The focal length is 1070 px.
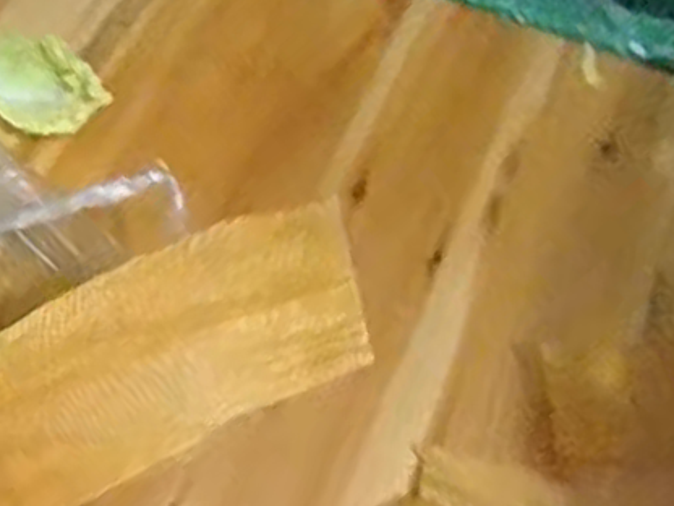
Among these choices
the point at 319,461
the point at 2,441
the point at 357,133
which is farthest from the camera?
the point at 357,133

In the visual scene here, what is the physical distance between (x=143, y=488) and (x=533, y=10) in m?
0.49

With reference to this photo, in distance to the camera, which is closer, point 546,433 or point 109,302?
point 109,302

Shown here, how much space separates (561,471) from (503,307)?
12.0 cm

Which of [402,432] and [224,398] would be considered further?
[402,432]

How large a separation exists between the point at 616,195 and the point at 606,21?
158mm

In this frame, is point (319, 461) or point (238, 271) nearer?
point (238, 271)

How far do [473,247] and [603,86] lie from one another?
17.9cm

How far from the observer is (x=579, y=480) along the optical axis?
655 mm

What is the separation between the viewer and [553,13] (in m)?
0.86

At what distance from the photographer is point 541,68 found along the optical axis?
0.84m

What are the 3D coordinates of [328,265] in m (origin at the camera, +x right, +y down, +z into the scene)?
(-0.004, 0.005, 0.382)

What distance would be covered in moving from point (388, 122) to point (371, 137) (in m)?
0.02

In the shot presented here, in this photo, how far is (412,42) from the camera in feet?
2.76

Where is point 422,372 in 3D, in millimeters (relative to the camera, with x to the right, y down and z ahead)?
(53, 76, 679)

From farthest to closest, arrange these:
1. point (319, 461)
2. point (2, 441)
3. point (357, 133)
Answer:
point (357, 133) > point (319, 461) > point (2, 441)

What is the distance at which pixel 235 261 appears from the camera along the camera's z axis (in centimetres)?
38.3

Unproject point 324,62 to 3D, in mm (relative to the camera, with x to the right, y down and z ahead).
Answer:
(-10, -143, 818)

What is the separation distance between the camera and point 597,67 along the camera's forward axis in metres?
0.84

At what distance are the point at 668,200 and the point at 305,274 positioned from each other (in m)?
0.47

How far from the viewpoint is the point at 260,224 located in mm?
382

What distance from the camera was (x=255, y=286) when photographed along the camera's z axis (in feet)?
1.26

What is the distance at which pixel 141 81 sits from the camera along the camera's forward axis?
794mm
